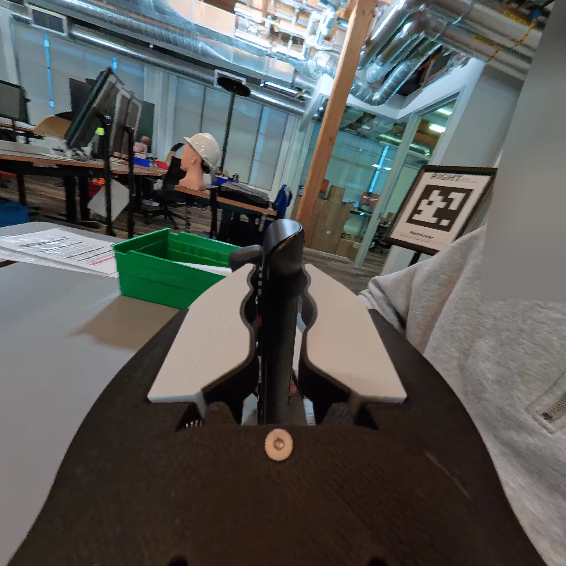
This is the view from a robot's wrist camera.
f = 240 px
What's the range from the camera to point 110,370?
31.4 centimetres
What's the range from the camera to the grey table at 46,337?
33.6 centimetres
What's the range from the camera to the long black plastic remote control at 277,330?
12.5 centimetres
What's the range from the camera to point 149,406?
6.1 centimetres
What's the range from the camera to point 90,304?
42.3 centimetres
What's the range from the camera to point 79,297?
43.3 centimetres
